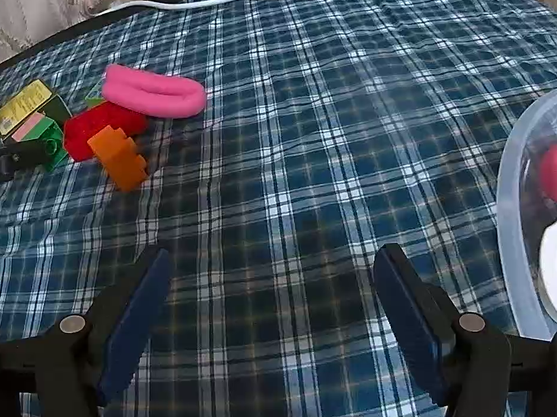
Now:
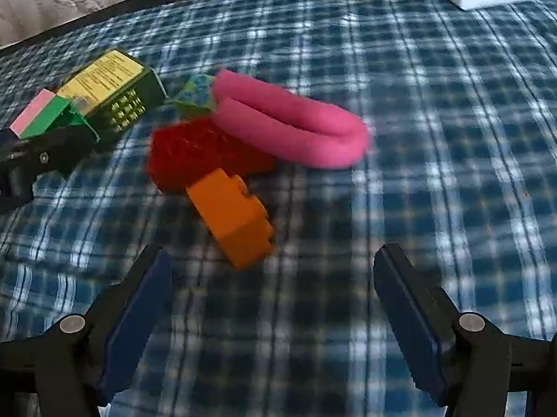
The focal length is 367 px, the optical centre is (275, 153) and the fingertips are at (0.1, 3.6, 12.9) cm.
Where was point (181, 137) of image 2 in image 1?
[89, 119]
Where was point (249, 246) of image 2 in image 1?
[127, 172]
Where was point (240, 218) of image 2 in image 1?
[117, 148]
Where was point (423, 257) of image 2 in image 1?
[249, 163]
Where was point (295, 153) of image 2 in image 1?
[156, 110]
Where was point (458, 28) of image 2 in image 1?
[302, 13]
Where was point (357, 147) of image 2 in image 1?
[198, 100]
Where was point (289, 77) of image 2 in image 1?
[166, 70]
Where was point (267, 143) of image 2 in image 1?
[137, 105]
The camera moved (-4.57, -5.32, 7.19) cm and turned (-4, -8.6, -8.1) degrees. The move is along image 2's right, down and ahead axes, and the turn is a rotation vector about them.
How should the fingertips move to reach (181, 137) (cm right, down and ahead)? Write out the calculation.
In image 1: (89, 119)
Lens distortion: too large to triangulate
Depth by eye ≈ 18.9 cm
Right of the camera ≈ -5.0 cm
Down from the camera ≈ -0.8 cm
From the fingertips = (right, down, depth) − fingertips = (-5.0, -0.8, 18.9) − (0.1, 3.6, 12.9) = (-5.1, -4.4, 6.0) cm
If I closed now, would that point be between the fingertips? no
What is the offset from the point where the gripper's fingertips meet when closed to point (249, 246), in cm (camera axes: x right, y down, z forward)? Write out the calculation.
In image 1: (127, 172)
Lens distortion: small
Corrected for the turn = (127, 172) rotated by (4, 8.6, 8.1) degrees = (188, 130)
Disparity in y = 130 − 246 = -116 px
Pixels from centre = 130 − 153 = -23 px
Depth = (focal length × move down − pixels from centre × move ahead) / disparity = (367 × (-5.32) − (-23) × 7.19) / (-116) = (-1952.44 − (-165.37)) / (-116) = -1787.07 / (-116) = 15.4 cm
Right of the camera = (x − centre x) × depth / focal length = (249 − 275) × 15.4 / 367 = -1.1 cm
Down from the camera = (y − centre y) × depth / focal length = (246 − 153) × 15.4 / 367 = 3.9 cm
From the fingertips = (right, down, depth) − fingertips = (-1.1, 3.9, 15.4) − (0.1, 3.6, 12.9) = (-1.2, 0.3, 2.5) cm
If I closed now, would that point be between the fingertips? no
